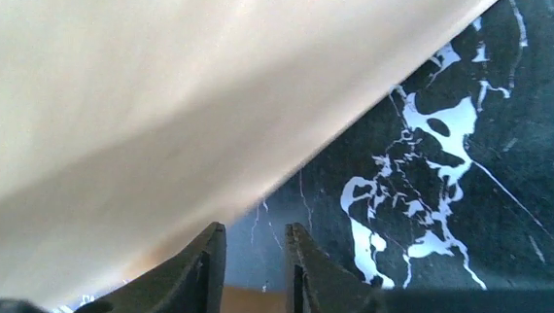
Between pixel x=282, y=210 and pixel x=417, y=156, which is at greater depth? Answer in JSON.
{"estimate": "pixel x=282, y=210"}
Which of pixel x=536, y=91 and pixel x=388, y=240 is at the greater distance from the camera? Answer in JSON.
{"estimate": "pixel x=388, y=240"}
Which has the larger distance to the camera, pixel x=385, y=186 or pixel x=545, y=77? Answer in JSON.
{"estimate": "pixel x=385, y=186"}
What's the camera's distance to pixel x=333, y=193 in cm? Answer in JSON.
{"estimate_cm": 20.0}
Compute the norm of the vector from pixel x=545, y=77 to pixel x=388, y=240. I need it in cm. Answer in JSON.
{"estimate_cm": 8.8}
